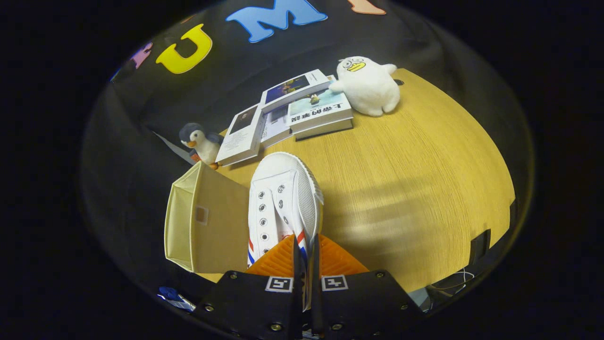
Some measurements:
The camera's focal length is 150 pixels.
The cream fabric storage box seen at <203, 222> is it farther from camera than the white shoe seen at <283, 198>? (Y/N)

Y

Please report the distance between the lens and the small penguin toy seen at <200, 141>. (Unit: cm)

46.0 cm

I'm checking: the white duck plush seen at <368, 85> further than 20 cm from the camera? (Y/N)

Y

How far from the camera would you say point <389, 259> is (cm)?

20.9 cm

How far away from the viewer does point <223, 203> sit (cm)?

31.2 cm

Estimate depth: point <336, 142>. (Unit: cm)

37.3 cm

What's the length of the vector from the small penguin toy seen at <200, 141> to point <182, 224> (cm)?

33.6 cm

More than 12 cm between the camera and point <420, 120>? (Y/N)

Y

